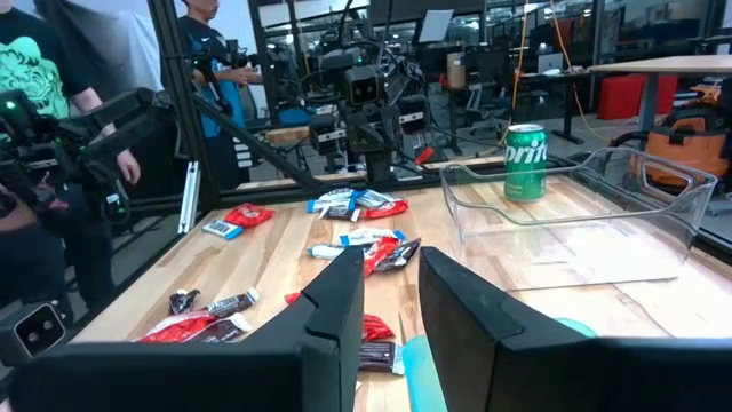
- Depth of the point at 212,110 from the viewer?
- 70.2 cm.
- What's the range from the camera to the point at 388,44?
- 63.0 cm.
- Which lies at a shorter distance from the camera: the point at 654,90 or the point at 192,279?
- The point at 192,279.
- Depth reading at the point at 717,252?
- 40.9 cm.
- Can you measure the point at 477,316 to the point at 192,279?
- 51.0 cm.
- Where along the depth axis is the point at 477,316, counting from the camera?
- 6.8 cm.
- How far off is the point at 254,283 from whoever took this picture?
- 47.7 cm.
